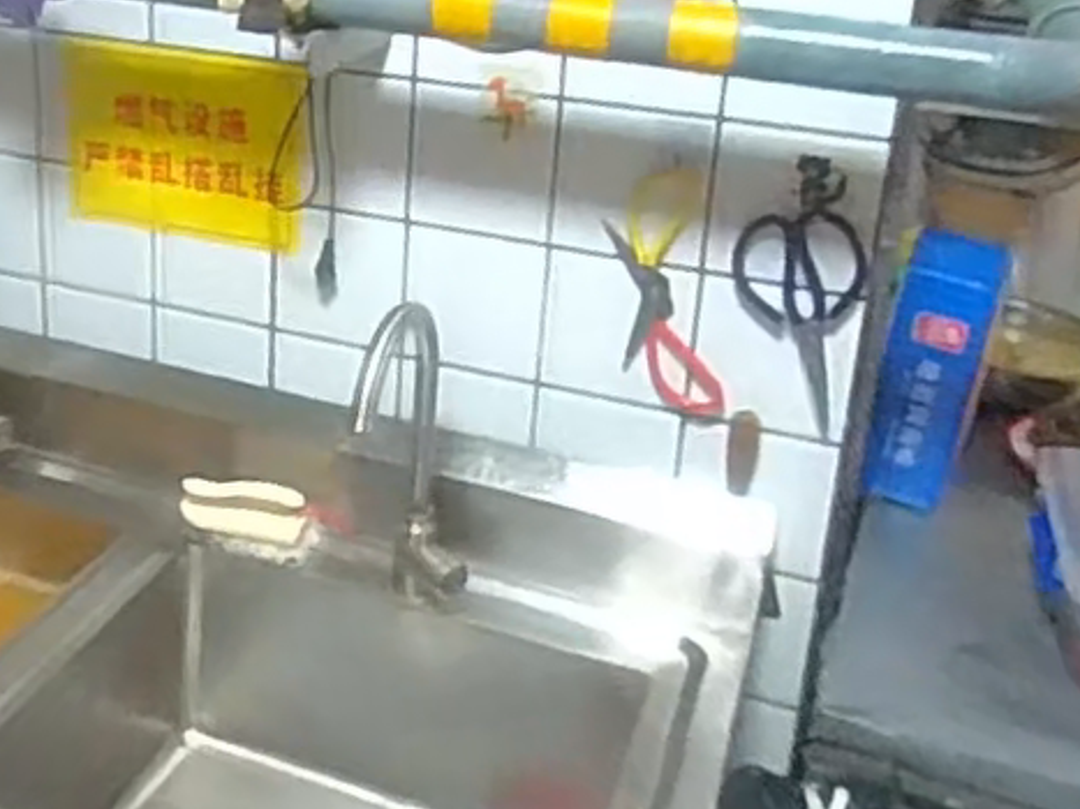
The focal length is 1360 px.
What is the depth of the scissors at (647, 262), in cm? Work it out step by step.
Edges: (668, 161), (691, 424)
Physical span across the line of sight ≈ 24.9 cm
Span in pixels = √((691 − 668)² + (424 − 161)²) = 264 px
Depth = focal length × physical span / span in pixels = 1360 × 24.9 / 264 = 128.3 cm
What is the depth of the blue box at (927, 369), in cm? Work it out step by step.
Edges: (968, 235), (891, 505)
Physical span across the line of sight ≈ 29.5 cm
Span in pixels = √((968 − 891)² + (505 − 235)²) = 281 px
Depth = focal length × physical span / span in pixels = 1360 × 29.5 / 281 = 142.8 cm
